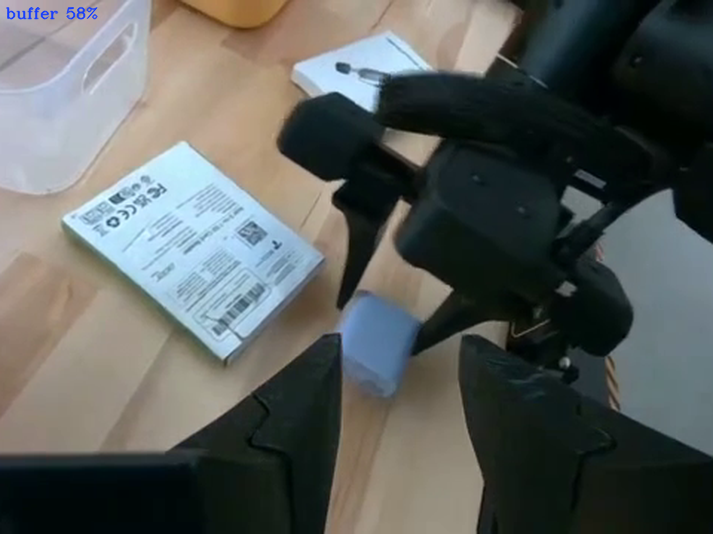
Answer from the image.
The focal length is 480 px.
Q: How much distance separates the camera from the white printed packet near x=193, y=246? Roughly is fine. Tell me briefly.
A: Estimated at 25 centimeters.
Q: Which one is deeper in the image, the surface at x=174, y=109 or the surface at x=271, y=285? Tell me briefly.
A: I'd go with the surface at x=174, y=109.
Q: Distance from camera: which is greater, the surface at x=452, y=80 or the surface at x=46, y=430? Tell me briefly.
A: The surface at x=46, y=430 is the farther one.
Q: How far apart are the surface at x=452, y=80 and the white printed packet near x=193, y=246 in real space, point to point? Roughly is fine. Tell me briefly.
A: About 15 centimeters, straight-line.
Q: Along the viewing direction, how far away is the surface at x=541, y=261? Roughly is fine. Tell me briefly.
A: That's 16 centimeters.
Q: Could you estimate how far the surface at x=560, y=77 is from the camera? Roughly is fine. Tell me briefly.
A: 18 centimeters, roughly.
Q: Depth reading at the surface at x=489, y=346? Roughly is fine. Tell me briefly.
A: 10 centimeters or so.
